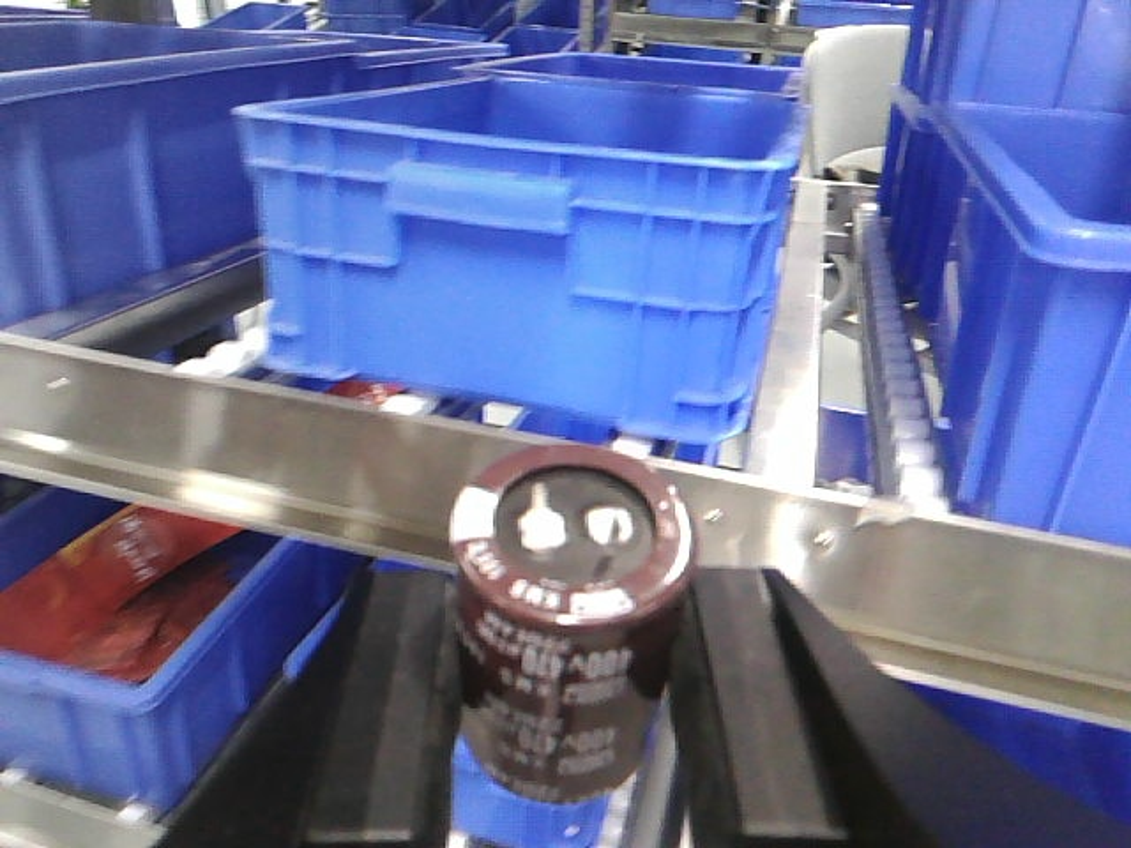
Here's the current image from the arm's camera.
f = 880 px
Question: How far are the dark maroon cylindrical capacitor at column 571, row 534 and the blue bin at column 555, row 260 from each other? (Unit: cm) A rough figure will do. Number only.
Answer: 39

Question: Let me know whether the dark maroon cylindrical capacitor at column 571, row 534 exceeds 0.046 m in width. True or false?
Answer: false

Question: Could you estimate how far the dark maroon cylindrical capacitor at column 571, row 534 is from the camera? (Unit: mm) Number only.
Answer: 109

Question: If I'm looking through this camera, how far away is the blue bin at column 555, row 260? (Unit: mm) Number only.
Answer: 488

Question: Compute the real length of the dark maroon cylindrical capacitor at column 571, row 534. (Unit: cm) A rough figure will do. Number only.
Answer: 5

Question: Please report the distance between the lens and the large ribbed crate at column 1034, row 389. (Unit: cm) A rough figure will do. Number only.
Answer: 42

